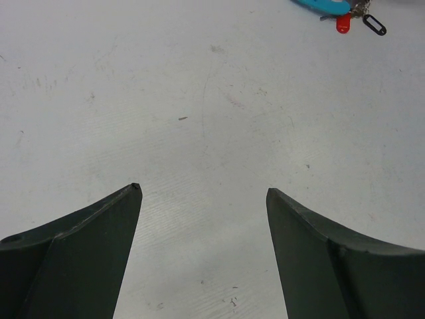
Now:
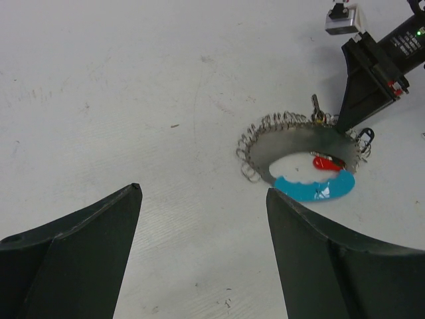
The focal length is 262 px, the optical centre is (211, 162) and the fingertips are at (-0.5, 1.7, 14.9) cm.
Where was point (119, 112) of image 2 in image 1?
[125, 103]
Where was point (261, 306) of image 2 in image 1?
[267, 306]
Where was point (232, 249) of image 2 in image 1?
[239, 247]
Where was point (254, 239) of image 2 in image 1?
[261, 237]
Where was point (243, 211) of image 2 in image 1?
[251, 208]
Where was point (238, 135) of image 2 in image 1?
[248, 129]
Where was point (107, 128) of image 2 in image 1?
[113, 119]
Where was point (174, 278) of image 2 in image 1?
[180, 274]
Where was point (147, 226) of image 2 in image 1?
[153, 222]
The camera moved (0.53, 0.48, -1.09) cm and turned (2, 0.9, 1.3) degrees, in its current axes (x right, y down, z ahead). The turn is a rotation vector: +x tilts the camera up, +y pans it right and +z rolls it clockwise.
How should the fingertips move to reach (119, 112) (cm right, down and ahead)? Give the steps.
Match in image 1: (125, 103)
Lens distortion: small
With the camera's turn undone = (125, 103) rotated by (-2, -0.9, -1.3) degrees = (120, 114)
Parallax in y = 114 - 112 = 2 px, too small to triangulate
Depth ≈ 36.6 cm
Right of the camera = (x - centre x) · depth / focal length = (119 - 211) · 36.6 / 262 = -12.9 cm
Down from the camera = (y - centre y) · depth / focal length = (112 - 162) · 36.6 / 262 = -7.0 cm
Offset = (right, down, depth) - fingertips = (-12.9, -7.0, 36.6) - (-0.5, 1.7, 14.9) = (-12.4, -8.7, 21.7) cm
Would closing now pinch that exact spot? no
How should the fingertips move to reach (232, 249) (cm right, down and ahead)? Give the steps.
Match in image 1: (239, 247)
Lens distortion: small
With the camera's turn undone = (239, 247) rotated by (-2, -0.9, -1.3) degrees = (237, 256)
Parallax in y = 256 - 249 = 7 px, too small to triangulate
Depth ≈ 32.6 cm
Right of the camera = (x - centre x) · depth / focal length = (232 - 211) · 32.6 / 262 = 2.6 cm
Down from the camera = (y - centre y) · depth / focal length = (249 - 162) · 32.6 / 262 = 10.8 cm
Offset = (right, down, depth) - fingertips = (2.6, 10.8, 32.6) - (-0.5, 1.7, 14.9) = (3.1, 9.1, 17.7) cm
Would closing now pinch that exact spot? no
